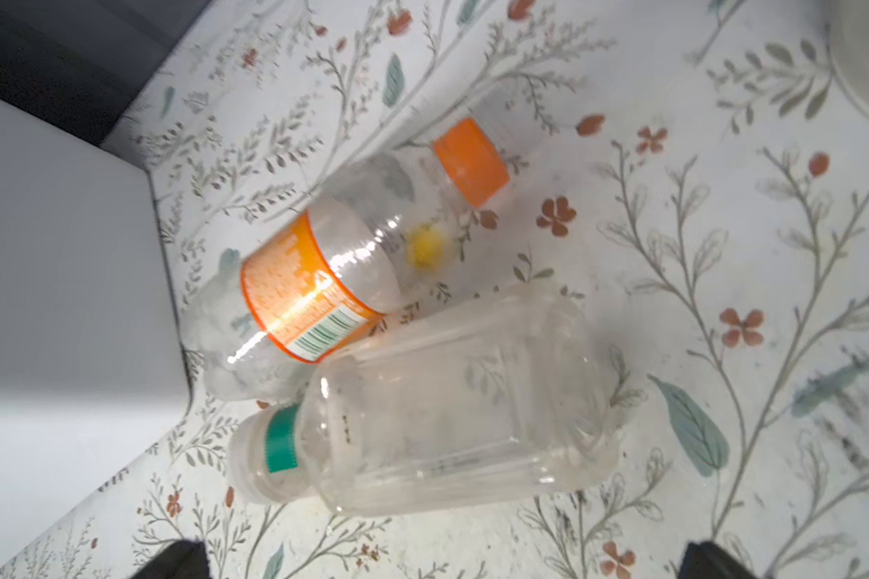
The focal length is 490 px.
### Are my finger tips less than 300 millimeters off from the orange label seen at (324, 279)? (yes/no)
Yes

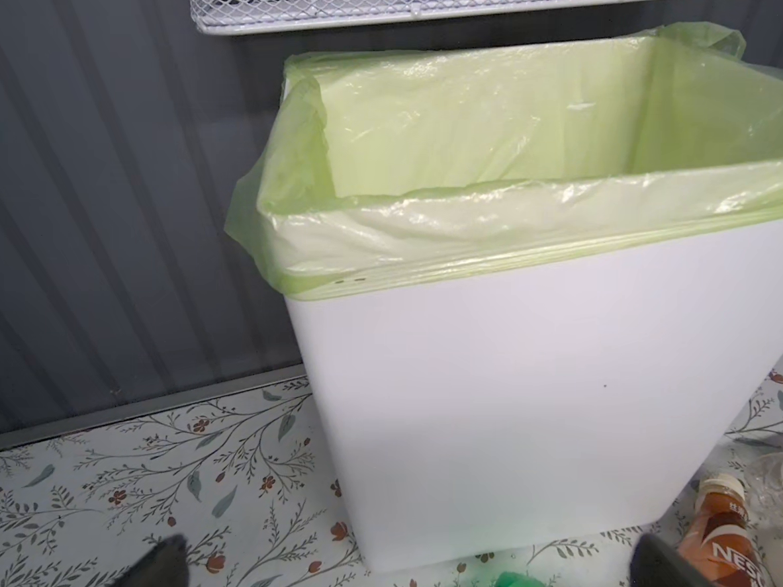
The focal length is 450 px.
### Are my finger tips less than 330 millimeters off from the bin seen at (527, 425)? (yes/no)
Yes

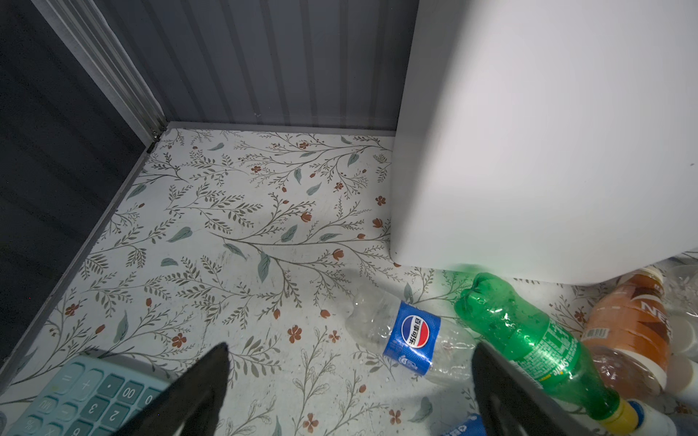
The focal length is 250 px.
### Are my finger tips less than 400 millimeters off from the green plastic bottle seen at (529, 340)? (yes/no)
Yes

